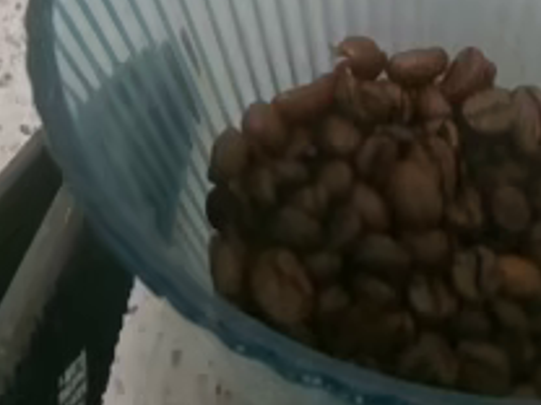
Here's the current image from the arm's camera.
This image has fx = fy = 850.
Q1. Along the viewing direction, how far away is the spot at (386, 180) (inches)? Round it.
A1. 5 inches from the camera.

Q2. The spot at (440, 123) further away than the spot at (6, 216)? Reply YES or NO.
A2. YES.

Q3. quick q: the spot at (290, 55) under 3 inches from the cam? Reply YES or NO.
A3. NO.

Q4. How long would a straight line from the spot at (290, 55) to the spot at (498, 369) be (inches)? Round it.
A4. Looks like 2 inches.

